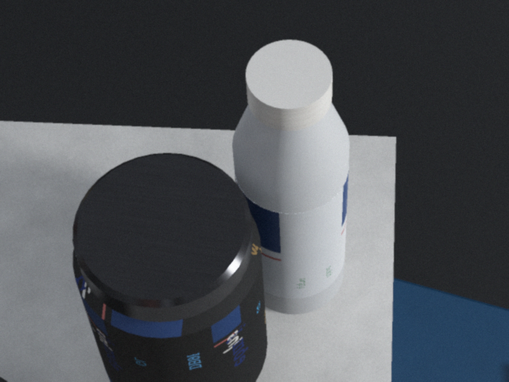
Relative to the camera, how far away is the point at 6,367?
538 millimetres

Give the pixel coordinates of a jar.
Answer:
(171, 272)

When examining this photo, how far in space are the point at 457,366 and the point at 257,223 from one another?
0.367 feet

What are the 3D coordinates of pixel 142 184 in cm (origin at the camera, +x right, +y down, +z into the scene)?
(-4.1, -0.2, 46.0)

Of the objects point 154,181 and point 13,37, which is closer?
point 154,181

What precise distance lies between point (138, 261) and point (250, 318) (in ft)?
0.180

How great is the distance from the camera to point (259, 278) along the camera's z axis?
0.469m

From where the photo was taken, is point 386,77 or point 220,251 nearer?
point 220,251

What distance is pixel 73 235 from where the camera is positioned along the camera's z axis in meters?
0.452

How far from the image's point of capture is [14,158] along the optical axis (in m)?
0.595

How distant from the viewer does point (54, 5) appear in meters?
1.012

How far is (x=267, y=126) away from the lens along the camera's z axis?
443 millimetres

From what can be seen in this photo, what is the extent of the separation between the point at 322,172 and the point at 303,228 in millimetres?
33

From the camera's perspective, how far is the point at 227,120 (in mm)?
1068

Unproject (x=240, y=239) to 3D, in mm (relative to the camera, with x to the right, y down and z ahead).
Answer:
(-5, 17, 446)

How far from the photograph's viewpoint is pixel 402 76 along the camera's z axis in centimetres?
94.0

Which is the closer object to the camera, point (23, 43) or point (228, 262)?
point (228, 262)

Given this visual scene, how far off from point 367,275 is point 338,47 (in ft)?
1.340
